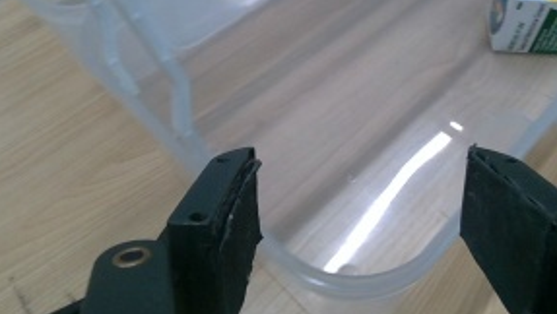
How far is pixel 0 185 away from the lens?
288 mm

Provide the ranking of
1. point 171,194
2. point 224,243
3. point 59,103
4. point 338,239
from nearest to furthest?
point 224,243
point 338,239
point 171,194
point 59,103

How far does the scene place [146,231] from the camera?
25.6 centimetres

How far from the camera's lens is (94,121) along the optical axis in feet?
1.01

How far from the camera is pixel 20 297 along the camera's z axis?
0.800 ft

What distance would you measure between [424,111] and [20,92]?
29.7cm

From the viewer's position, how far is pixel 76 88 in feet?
1.08

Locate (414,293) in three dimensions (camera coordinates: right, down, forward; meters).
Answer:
(0.071, 0.072, 0.215)

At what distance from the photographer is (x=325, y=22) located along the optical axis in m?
0.34

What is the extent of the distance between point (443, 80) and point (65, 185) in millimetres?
263

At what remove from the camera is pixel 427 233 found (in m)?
0.23

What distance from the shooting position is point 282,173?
0.27 m

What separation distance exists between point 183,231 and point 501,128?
0.25m

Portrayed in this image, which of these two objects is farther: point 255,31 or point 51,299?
point 255,31

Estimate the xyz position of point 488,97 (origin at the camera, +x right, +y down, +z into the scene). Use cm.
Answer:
(14.5, -4.1, 27.8)

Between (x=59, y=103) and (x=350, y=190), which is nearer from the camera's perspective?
(x=350, y=190)

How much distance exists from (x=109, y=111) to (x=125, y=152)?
0.04m

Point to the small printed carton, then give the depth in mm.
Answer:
[546, 8], 257 mm
